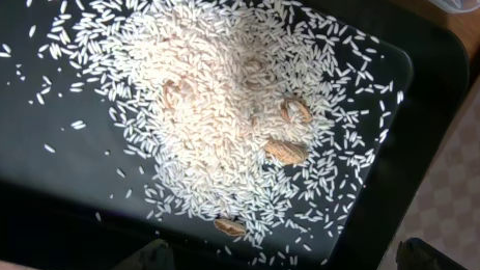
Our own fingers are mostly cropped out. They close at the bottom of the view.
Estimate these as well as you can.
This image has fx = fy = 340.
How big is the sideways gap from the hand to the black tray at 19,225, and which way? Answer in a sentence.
Compared with the fingertips, the black tray at 19,225 sits off to the side by 0.144 meters left.

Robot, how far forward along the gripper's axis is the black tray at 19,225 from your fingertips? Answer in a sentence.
The approach-axis offset between the TCP and the black tray at 19,225 is 0.071 meters.

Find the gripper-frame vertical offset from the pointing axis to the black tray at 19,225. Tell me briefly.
Move the gripper 0.052 meters down.

